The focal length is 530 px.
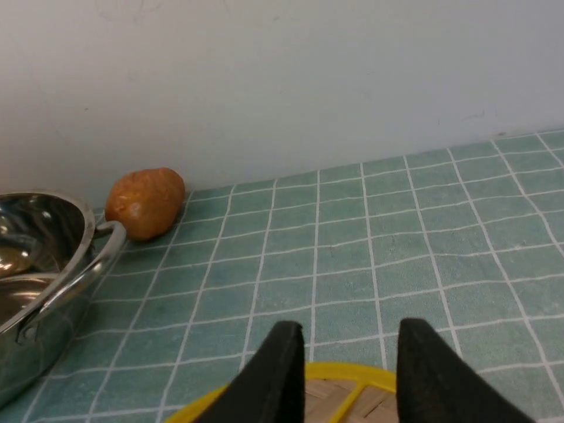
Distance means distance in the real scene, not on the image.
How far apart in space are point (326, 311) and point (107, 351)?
15.5 centimetres

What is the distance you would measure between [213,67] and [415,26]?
189 mm

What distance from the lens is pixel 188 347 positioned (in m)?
0.36

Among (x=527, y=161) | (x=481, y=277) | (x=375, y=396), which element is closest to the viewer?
(x=375, y=396)

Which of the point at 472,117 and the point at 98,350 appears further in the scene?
the point at 472,117

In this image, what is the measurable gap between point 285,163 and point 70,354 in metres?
0.28

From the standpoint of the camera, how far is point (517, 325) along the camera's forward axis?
1.016 feet

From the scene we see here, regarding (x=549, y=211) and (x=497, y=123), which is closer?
(x=549, y=211)

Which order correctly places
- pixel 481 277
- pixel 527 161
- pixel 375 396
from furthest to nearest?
pixel 527 161 → pixel 481 277 → pixel 375 396

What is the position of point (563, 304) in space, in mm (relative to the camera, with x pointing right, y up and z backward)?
(173, -57, -317)

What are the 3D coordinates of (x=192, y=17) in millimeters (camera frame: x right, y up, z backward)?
(-78, 172, -482)

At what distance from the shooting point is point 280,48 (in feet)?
1.62

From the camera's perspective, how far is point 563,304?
12.47 inches

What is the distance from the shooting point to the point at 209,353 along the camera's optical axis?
0.35m

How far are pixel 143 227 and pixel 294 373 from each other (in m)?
0.40

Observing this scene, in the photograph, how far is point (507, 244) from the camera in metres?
0.38

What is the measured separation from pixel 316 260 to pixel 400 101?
195 mm

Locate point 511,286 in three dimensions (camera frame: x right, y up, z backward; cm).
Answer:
(15.0, -4.9, -34.0)

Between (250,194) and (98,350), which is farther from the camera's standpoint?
(250,194)

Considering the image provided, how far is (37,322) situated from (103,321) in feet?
0.26

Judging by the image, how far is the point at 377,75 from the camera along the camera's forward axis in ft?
1.64

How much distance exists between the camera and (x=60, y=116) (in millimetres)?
548

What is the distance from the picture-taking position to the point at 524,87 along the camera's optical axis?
0.50 metres
